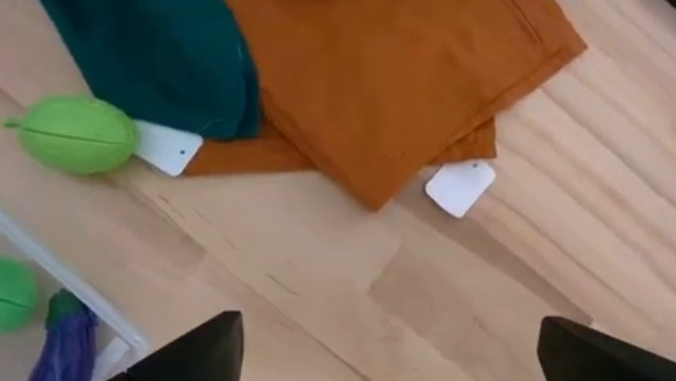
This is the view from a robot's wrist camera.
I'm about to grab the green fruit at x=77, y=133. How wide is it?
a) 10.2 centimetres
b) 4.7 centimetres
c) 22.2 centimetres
b
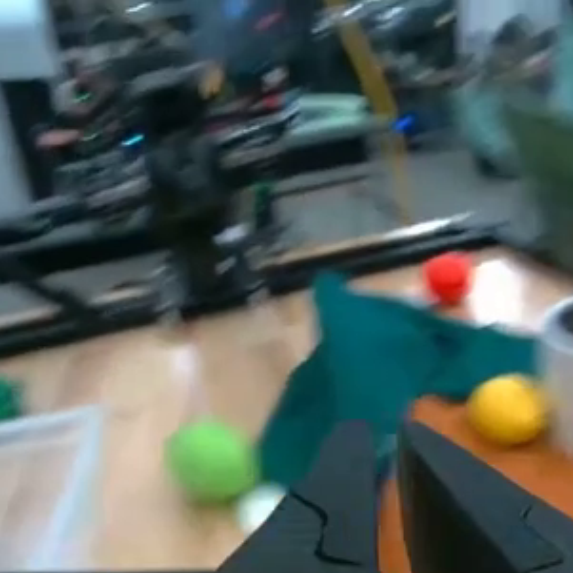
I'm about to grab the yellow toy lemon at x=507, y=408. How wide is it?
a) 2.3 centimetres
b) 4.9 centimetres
b
